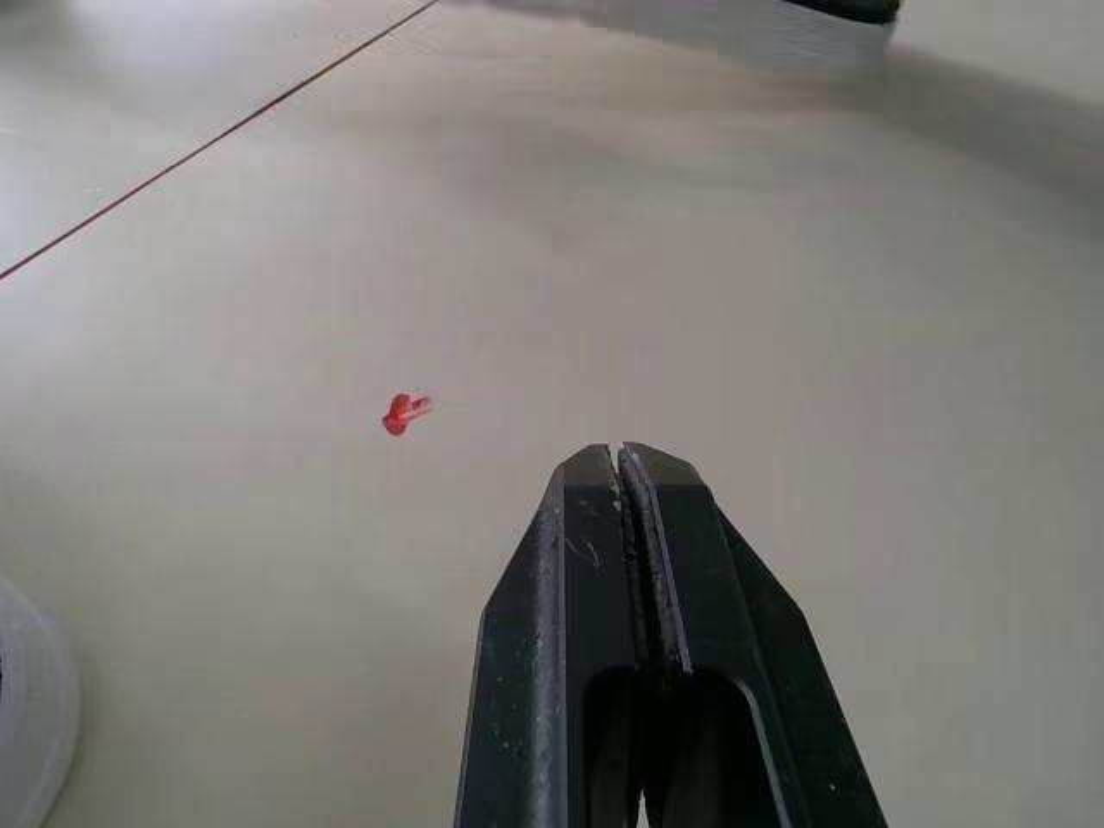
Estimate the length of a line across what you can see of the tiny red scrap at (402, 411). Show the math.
Real size ≈ 1.3 cm
Endpoints: (385, 427), (419, 396)
Size in pixels = √((419 − 385)² + (427 − 396)²) = 46 px
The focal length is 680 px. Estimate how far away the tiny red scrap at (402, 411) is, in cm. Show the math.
Depth = focal length × real size ÷ size in pixels = 680 × 1.3 ÷ 46 = 19.2 cm
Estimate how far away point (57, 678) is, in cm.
13.7
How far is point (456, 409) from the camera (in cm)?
18.3
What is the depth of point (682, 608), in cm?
6.2
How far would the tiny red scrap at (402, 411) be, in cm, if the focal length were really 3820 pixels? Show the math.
Depth = focal length × real size ÷ size in pixels = 3820 × 1.3 ÷ 46 = 108.0 cm
